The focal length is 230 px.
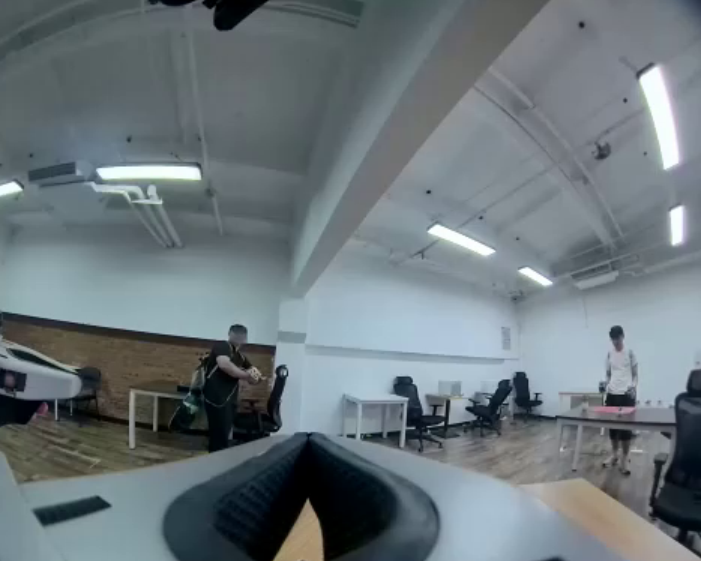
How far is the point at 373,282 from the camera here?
397.1 cm

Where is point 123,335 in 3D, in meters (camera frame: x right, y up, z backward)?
(-3.175, -0.640, -2.175)

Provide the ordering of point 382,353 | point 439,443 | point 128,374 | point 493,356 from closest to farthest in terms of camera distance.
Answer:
point 128,374 → point 439,443 → point 382,353 → point 493,356

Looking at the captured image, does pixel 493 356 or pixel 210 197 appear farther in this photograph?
pixel 493 356

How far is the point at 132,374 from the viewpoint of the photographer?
2.072 m

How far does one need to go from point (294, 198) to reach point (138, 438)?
12.108 ft

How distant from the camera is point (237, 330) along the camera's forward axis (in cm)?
206.8

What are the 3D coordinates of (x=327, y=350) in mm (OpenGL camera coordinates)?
(-334, -1069, -3338)

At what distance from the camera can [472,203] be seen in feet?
10.152

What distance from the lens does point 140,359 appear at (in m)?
2.185

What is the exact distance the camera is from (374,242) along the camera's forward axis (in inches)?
145.01

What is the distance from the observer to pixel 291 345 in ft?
9.746

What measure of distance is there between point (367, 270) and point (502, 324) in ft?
12.302

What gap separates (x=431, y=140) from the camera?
2.268 m

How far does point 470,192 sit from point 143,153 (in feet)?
13.177

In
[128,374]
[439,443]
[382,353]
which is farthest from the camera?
[382,353]

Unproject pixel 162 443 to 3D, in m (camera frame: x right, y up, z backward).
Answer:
(-2.240, -1.904, -1.692)

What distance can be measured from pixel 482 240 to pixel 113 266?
5.990 meters

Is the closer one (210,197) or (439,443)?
(210,197)

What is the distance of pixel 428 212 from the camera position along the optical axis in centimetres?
332.5

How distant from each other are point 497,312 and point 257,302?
209.24 inches

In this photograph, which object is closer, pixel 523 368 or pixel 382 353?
pixel 382 353

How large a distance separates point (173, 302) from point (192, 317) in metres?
0.374
